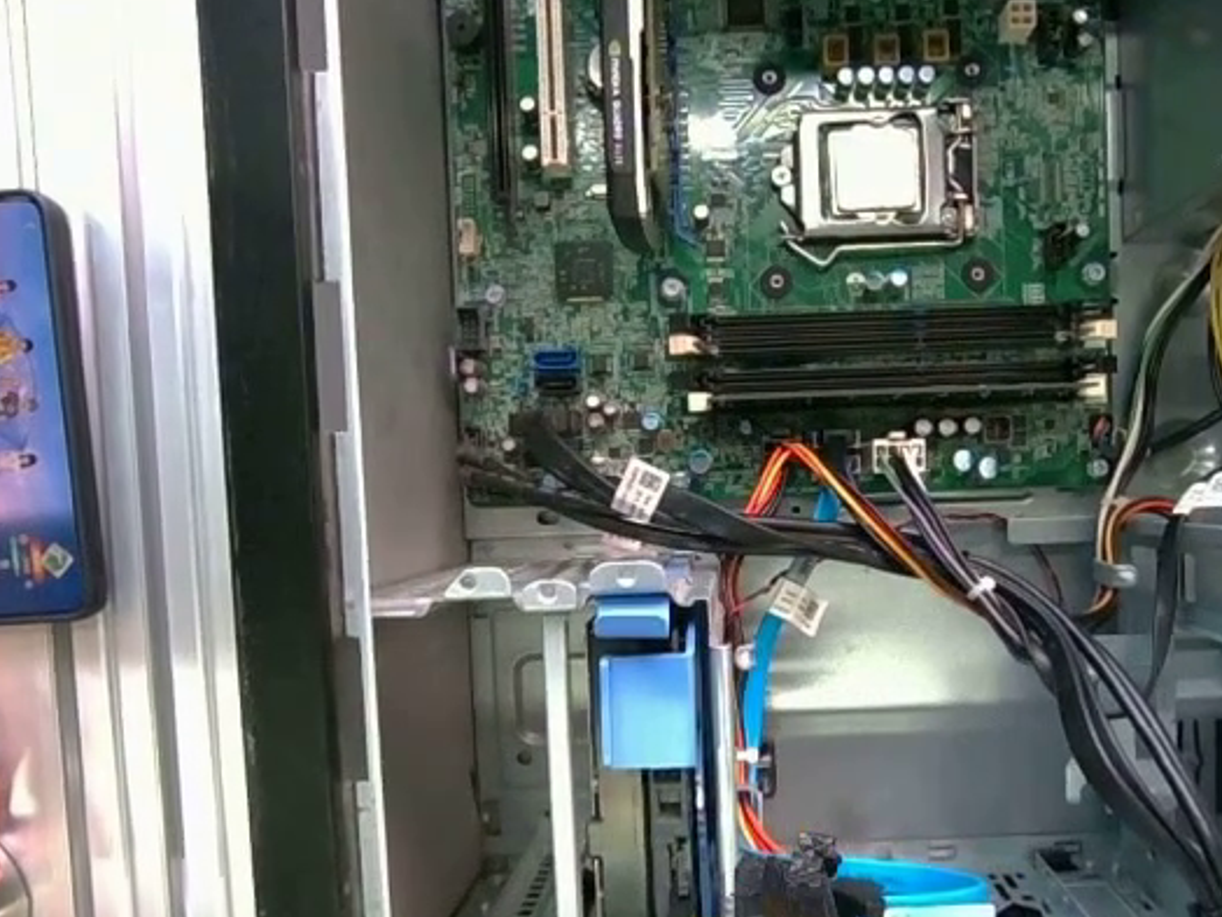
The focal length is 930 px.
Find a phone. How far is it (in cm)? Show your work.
Pixel: (38, 493)
Opposite edges: (41, 197), (41, 621)
Span in the image = 621 - 197 = 424 px
Real span ≈ 16.3 cm
Depth = focal length · real span / span in the image = 930 · 16.3 / 424 = 35.8 cm
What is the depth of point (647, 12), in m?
0.27
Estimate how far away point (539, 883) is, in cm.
32.5
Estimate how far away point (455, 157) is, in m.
0.34
